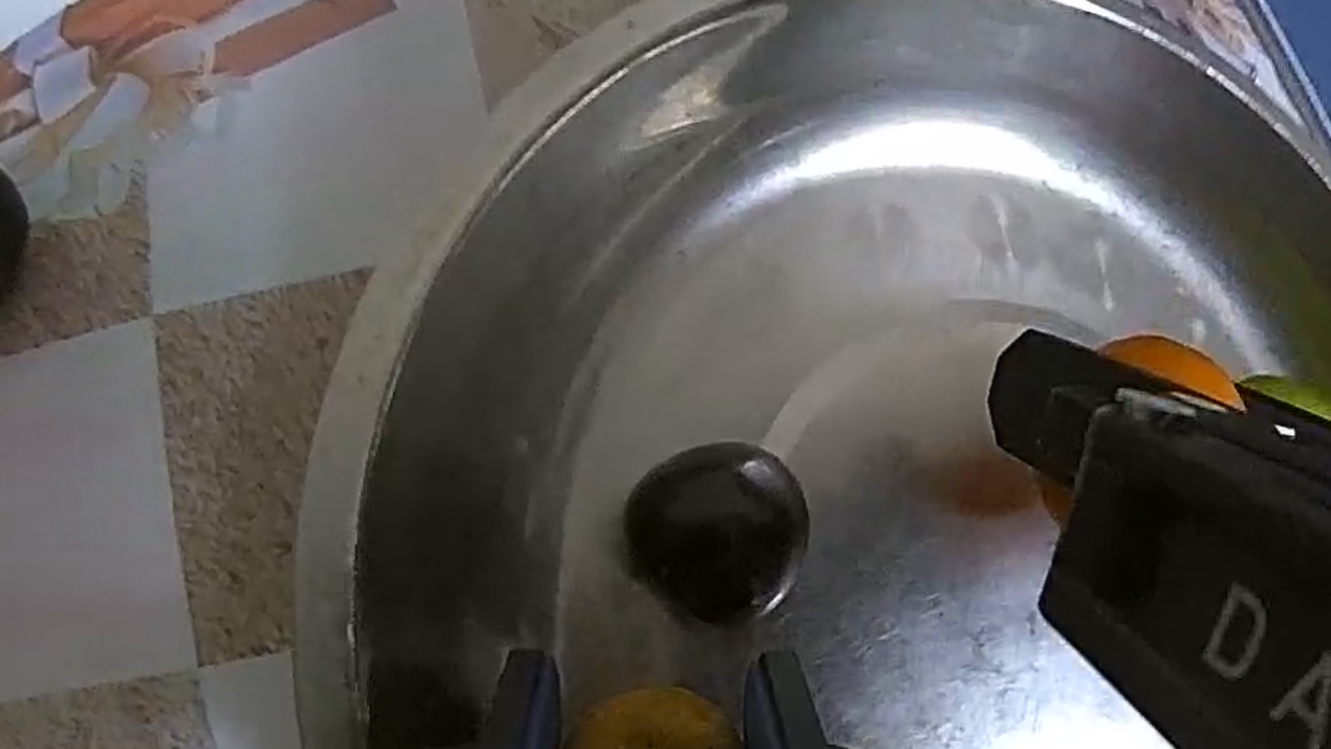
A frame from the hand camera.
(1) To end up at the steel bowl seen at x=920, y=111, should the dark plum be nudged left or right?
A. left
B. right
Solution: B.
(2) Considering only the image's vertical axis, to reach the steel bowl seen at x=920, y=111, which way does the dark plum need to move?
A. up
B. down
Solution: A.
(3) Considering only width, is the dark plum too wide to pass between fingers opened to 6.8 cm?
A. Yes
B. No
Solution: B.
